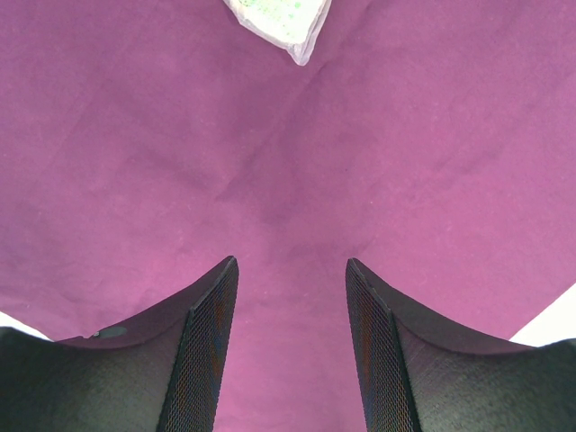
delta depth point [106, 202] vs point [282, 35]? Measure in cm.
approx. 4.4 cm
delta depth point [301, 395] vs point [90, 141]? Measure in cm.
approx. 8.8 cm
delta depth point [228, 415] vs point [184, 50]? Measure in cm.
approx. 10.2 cm
